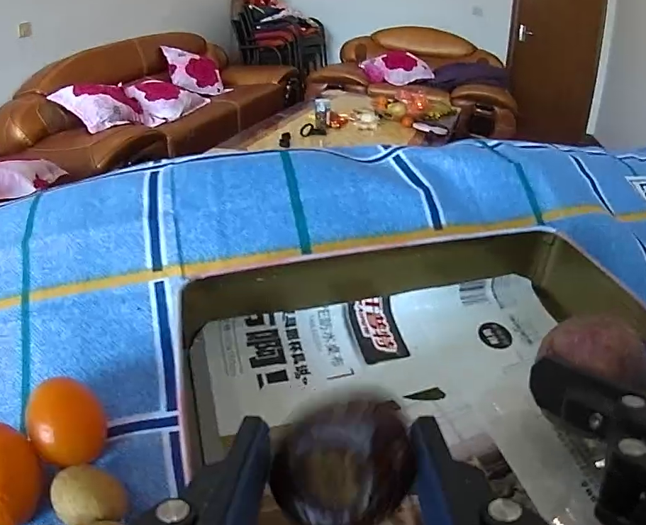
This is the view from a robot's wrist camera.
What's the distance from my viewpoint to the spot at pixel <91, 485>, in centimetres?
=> About 12.1 centimetres from the camera.
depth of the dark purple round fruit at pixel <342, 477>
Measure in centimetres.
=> Looks like 9.6 centimetres.
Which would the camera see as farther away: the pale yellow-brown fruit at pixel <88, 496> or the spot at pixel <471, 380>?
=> Probably the spot at pixel <471, 380>.
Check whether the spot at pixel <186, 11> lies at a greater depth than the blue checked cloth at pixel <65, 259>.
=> Yes
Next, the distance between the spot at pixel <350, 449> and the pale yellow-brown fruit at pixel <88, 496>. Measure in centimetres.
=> I'd say 9.6 centimetres.
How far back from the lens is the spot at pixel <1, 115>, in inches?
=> The camera is 66.8 inches from the spot at pixel <1, 115>.
